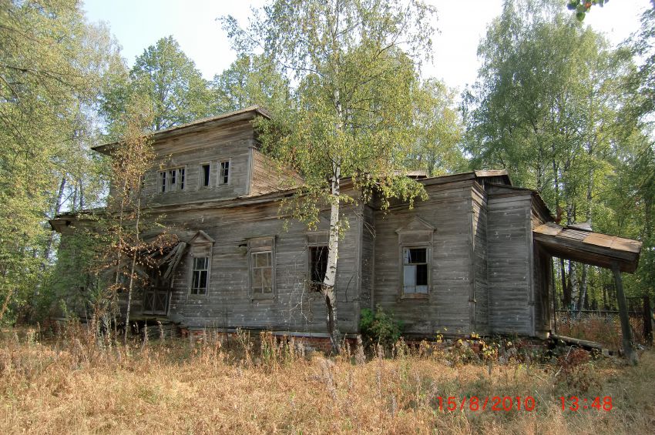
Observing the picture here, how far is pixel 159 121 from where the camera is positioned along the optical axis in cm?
2892

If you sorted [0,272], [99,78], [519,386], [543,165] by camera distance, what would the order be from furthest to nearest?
[543,165] > [0,272] > [99,78] > [519,386]

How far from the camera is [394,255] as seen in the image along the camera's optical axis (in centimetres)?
1379

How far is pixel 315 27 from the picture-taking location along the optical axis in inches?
480

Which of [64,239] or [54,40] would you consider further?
[64,239]

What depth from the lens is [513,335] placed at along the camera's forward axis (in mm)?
12508

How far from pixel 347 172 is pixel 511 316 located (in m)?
6.41

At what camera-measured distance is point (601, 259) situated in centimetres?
1245

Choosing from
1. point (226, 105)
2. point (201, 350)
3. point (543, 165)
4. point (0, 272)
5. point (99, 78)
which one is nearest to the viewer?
point (201, 350)

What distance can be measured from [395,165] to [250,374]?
21.9 feet

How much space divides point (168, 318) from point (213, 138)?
7305 mm

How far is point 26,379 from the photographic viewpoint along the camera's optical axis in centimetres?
786

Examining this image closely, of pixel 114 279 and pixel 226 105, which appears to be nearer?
pixel 114 279

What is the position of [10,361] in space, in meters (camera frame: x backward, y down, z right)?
(-8.09, 2.66, -5.86)

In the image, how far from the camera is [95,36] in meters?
29.7

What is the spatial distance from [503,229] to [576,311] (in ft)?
25.5

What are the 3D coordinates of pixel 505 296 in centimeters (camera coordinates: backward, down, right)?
(-1312, 236, 535)

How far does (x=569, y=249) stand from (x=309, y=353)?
321 inches

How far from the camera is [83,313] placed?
58.4ft

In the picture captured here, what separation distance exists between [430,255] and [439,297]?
4.14 feet

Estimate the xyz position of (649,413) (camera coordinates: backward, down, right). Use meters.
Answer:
(-6.81, 3.06, 5.00)

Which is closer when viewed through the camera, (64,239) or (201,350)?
(201,350)

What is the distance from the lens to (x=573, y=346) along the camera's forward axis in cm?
1229
